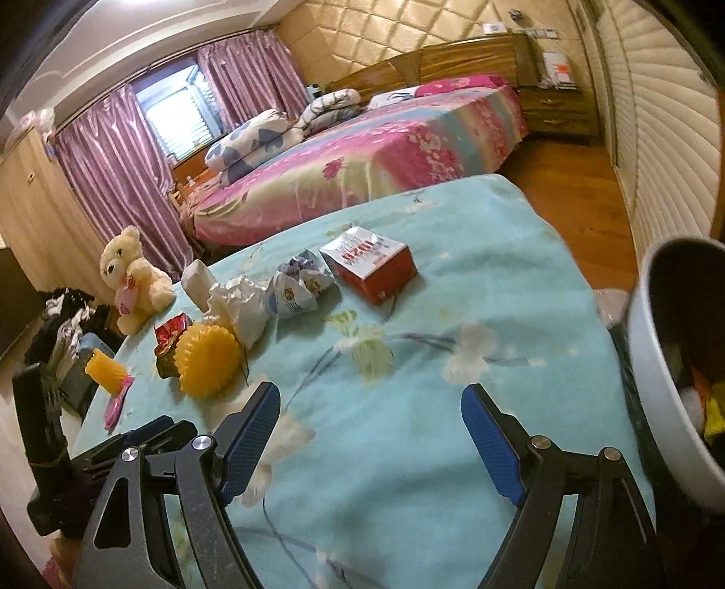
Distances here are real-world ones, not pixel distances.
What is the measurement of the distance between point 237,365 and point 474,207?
264 mm

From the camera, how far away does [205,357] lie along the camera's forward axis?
0.660 feet

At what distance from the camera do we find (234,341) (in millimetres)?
219

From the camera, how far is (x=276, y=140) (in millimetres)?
1352

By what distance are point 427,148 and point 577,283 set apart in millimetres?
682

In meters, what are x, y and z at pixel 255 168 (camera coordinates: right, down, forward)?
(-0.650, -0.825, 1.357)

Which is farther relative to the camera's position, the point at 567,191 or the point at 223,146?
the point at 223,146

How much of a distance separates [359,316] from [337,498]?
128mm

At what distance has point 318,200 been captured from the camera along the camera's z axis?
683 mm

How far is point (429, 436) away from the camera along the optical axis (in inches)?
5.06

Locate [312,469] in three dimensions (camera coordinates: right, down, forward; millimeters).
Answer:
(-31, 87, 137)

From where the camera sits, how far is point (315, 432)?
0.506 feet

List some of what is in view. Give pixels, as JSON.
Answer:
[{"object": "white-rimmed bin", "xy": [656, 385]}]

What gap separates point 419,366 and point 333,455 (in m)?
0.071

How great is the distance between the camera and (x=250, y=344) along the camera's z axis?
23.0 centimetres

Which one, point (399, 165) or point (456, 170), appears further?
point (456, 170)

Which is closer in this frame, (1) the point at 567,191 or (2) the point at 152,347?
(2) the point at 152,347

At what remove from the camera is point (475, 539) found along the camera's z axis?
0.084 m
